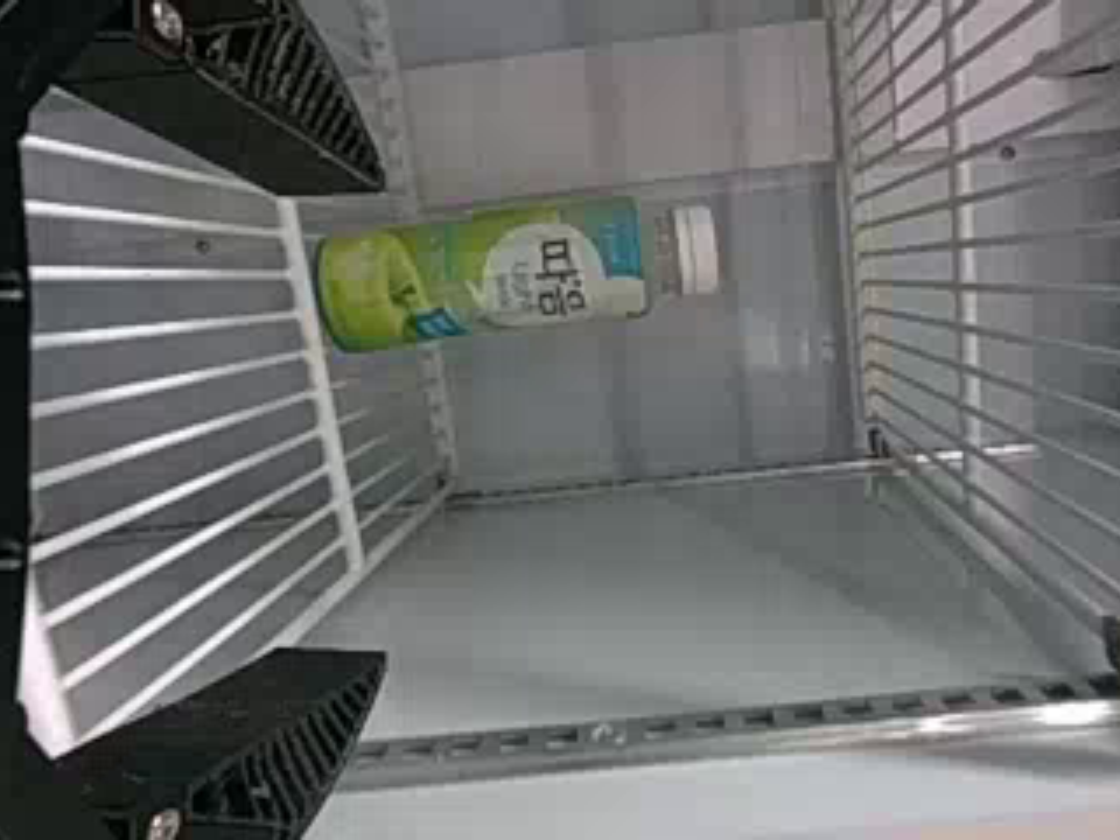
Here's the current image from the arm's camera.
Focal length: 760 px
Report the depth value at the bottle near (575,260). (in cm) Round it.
33 centimeters
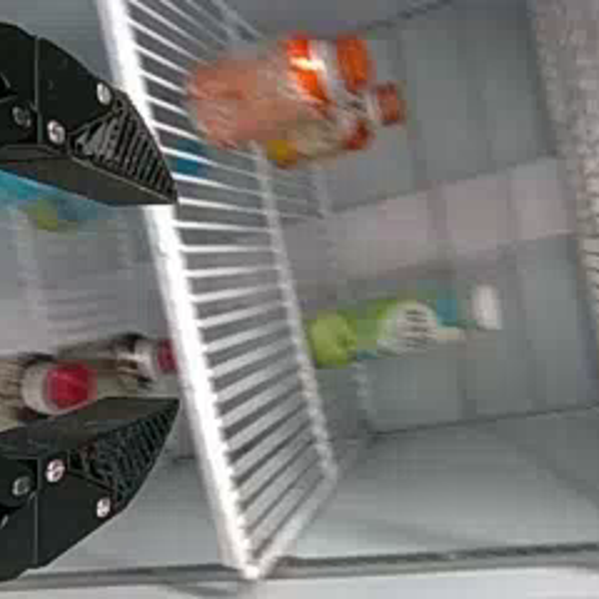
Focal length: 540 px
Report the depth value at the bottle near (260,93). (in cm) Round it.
37 centimeters
